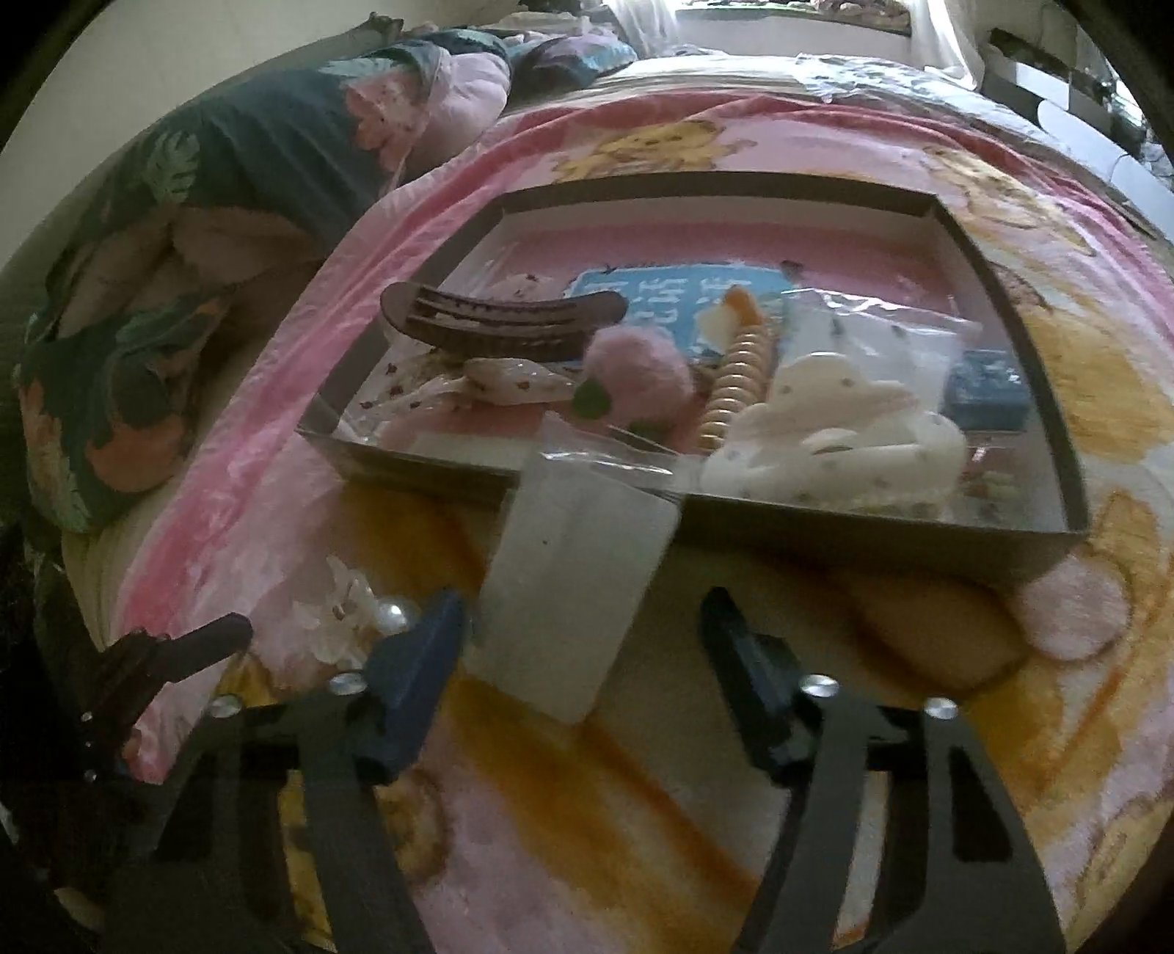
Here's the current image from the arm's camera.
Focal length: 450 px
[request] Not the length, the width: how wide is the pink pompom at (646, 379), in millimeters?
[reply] Something like 36 mm.
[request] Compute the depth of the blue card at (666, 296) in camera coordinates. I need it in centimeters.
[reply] I'd estimate 20.4 cm.
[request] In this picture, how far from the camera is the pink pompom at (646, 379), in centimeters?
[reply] The depth is 14.5 cm.
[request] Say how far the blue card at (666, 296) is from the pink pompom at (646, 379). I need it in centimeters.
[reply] Around 8.4 cm.
